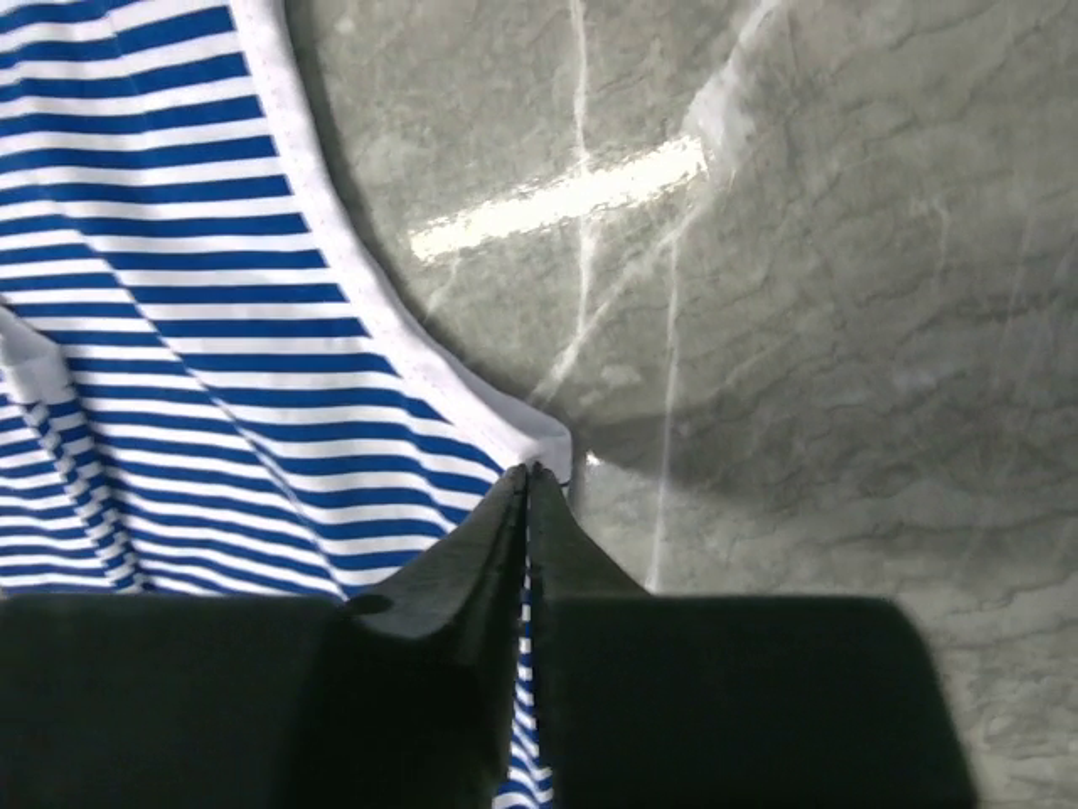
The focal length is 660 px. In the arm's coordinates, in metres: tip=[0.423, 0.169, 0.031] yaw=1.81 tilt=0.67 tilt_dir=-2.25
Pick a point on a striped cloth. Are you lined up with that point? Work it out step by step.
Striped cloth: pixel (233, 420)
Where the gripper would land if lowered vertically: (554, 459)
Offset right in the image ~ -0.101 m
Offset up in the image ~ -0.003 m
Image right, in the arm's axes = (cos(yaw), sin(yaw)) = (cos(1.81), sin(1.81)) = (-0.237, 0.972)
Image up, in the arm's axes = (-sin(yaw), cos(yaw)) = (-0.972, -0.237)
Move = offset right * image right + offset up * image up = -0.101 * (-0.237, 0.972) + (-0.003) * (-0.972, -0.237) = (0.027, -0.097) m
Goal = tip + move = (0.423, 0.169) + (0.027, -0.097) = (0.450, 0.072) m
Length of the move = sqrt(0.027**2 + (-0.097)**2) = 0.101 m
Lined up (within 0.02 m)? 0.101 >= 0.02, so no
